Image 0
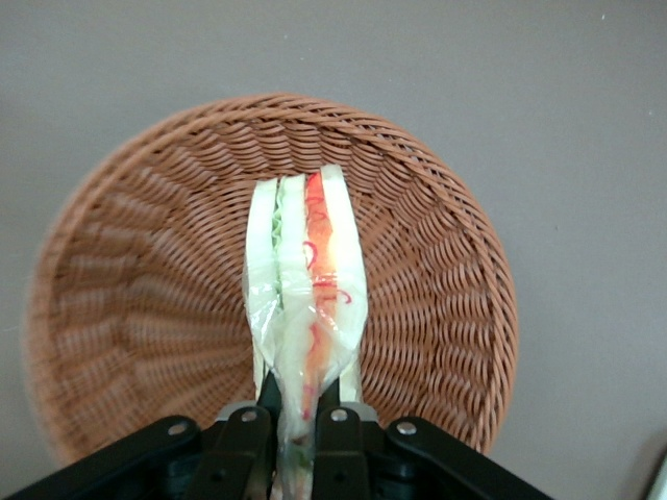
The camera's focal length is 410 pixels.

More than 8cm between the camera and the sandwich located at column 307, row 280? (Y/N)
Y
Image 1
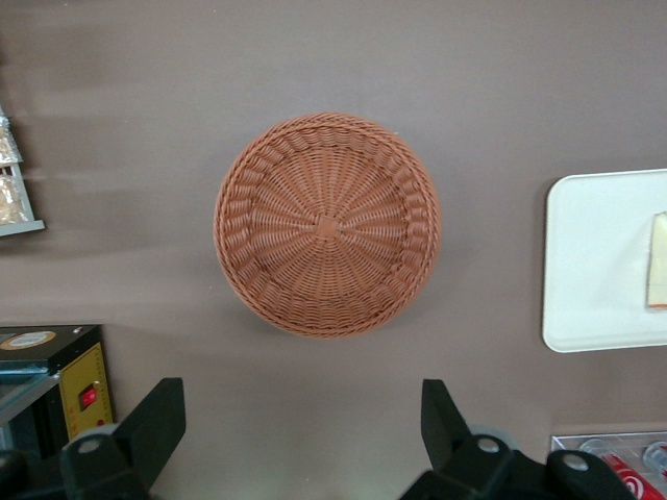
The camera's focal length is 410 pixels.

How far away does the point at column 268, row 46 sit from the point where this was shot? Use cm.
About 53.1cm from the camera.
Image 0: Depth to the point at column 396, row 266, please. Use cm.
Depth: 28.0cm.
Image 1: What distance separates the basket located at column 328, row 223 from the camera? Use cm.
Approximately 56.6cm.
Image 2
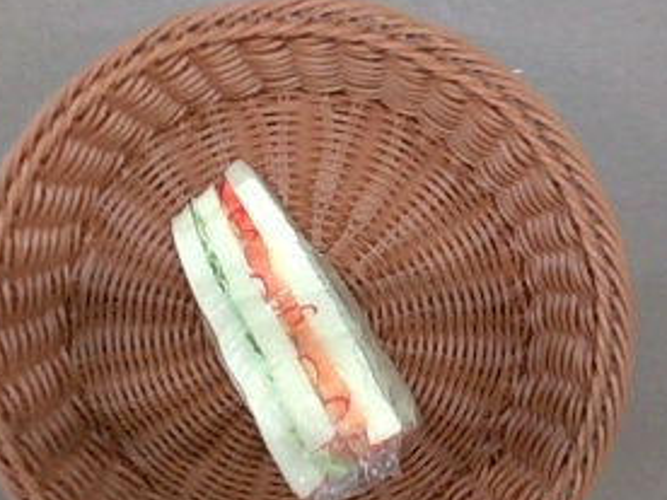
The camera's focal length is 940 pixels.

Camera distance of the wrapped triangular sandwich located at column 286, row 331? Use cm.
Roughly 36.8cm from the viewpoint.
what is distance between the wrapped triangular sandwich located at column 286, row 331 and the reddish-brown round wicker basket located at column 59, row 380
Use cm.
About 14.0cm apart.
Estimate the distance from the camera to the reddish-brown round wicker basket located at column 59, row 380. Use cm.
Somewhere near 44.6cm.
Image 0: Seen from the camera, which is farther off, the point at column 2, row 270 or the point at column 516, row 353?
I'd go with the point at column 2, row 270.
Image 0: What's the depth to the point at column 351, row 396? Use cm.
About 13.9cm from the camera.
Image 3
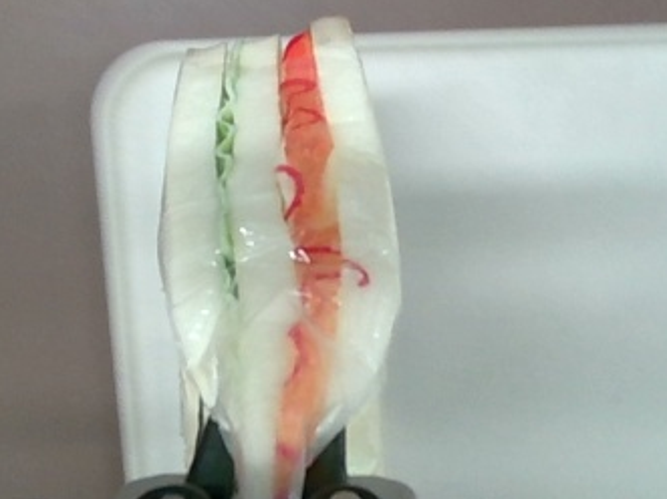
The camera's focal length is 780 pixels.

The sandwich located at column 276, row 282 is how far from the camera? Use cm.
I'd estimate 14.3cm.
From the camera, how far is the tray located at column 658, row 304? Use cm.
Maybe 36.4cm.
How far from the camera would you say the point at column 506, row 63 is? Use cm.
Its depth is about 33.6cm.
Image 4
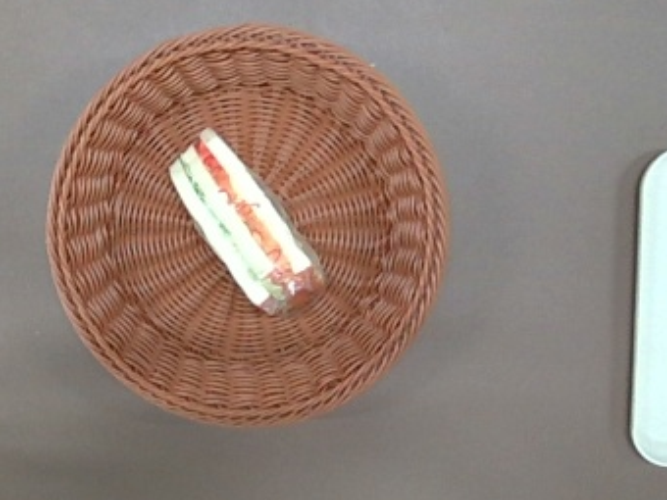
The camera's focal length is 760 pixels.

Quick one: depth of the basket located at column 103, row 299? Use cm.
Looks like 57.5cm.
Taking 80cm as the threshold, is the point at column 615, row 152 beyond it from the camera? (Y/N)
N
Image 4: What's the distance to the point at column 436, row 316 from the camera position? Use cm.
63.6cm from the camera.
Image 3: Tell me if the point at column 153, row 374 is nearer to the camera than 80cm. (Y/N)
Y
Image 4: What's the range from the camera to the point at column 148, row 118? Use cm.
57.5cm, roughly.
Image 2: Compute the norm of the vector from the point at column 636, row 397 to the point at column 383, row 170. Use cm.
Looks like 17.4cm.
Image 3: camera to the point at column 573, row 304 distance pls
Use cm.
I'd say 36.3cm.
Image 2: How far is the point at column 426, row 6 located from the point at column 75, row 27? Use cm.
They're about 16.6cm apart.
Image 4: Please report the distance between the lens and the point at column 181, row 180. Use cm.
Roughly 55.7cm.
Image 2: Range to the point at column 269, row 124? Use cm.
The point at column 269, row 124 sits about 43.9cm away.
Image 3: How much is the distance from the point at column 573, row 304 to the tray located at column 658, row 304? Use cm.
The distance is about 4.0cm.
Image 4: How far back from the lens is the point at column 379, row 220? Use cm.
Somewhere near 60.7cm.
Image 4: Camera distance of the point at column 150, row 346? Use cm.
It's about 59.0cm away.
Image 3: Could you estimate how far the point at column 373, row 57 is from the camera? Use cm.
Somewhere near 33.5cm.
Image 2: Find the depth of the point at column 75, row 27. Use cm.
Roughly 44.5cm.
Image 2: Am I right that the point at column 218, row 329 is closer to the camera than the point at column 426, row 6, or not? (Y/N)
Y
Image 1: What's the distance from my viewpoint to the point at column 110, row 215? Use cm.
Estimated at 57.3cm.
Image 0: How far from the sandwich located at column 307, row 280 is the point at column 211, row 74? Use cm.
My estimate is 20.9cm.
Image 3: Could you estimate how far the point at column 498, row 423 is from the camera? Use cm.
Approximately 37.7cm.
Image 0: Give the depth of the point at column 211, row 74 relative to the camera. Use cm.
28.7cm.
